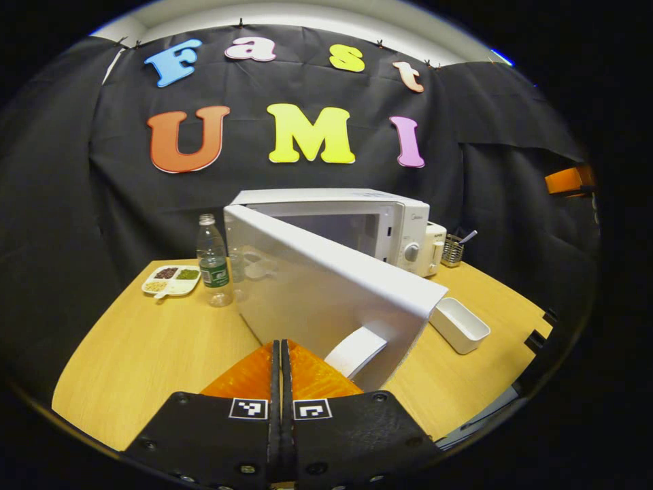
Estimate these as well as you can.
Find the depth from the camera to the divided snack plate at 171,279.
about 45 centimetres
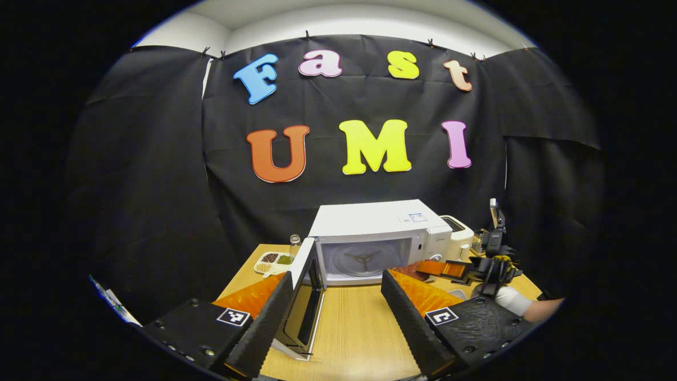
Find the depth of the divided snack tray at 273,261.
about 65 centimetres
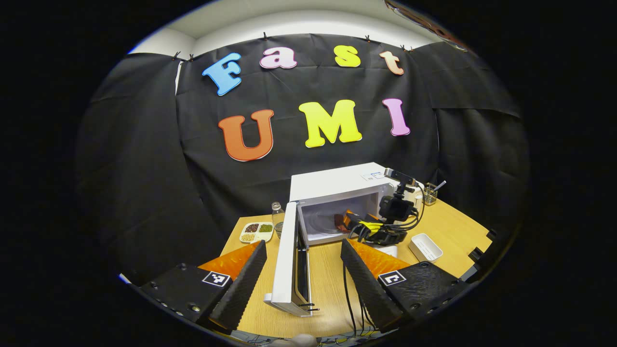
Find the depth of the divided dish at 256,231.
about 62 centimetres
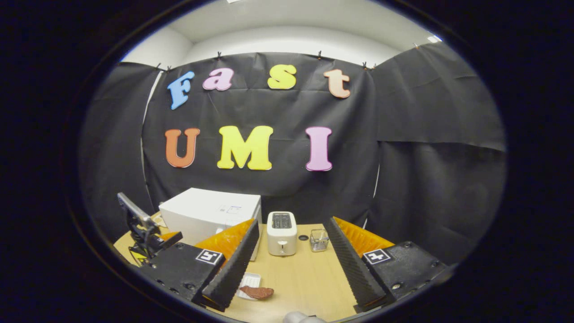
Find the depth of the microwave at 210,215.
about 44 centimetres
